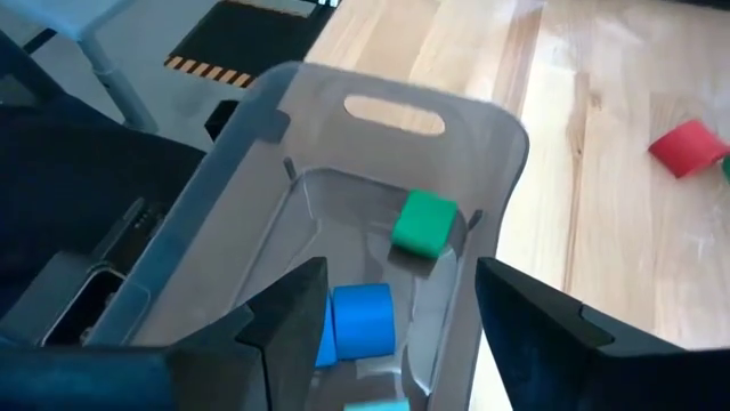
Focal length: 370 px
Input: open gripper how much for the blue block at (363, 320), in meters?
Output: 0.030 meters
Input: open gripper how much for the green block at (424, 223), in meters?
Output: 0.029 meters
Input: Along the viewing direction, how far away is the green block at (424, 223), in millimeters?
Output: 210 millimeters
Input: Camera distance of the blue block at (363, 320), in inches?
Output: 7.1 inches
